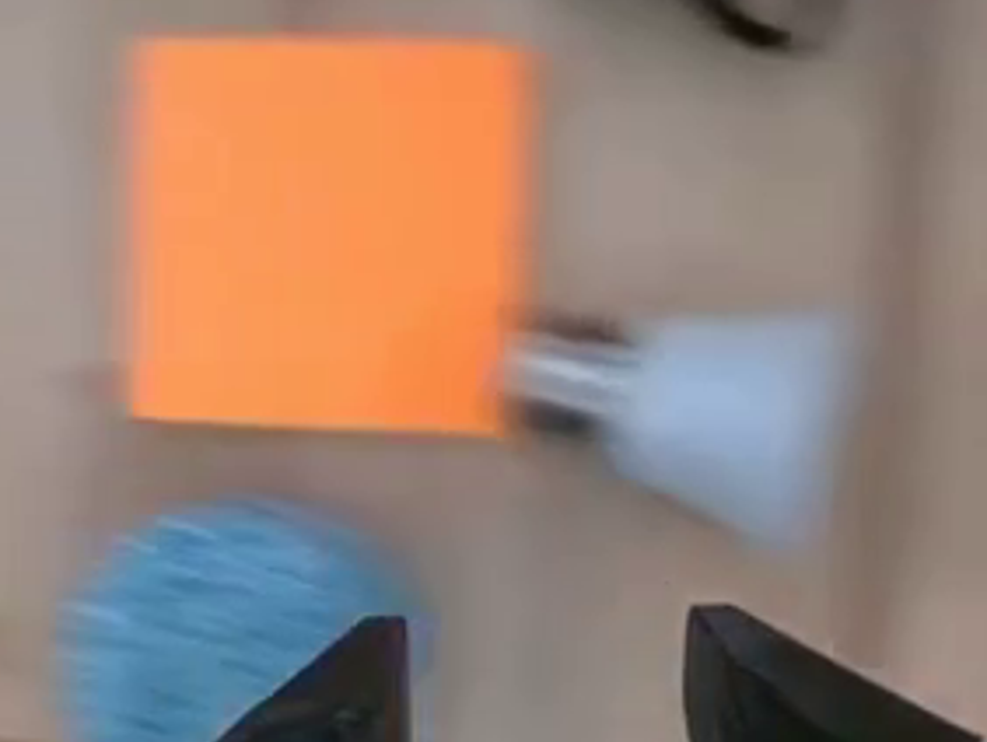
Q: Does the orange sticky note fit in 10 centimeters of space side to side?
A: yes
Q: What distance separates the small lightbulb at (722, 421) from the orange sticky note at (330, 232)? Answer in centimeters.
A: 8.6
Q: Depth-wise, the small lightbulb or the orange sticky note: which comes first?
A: small lightbulb
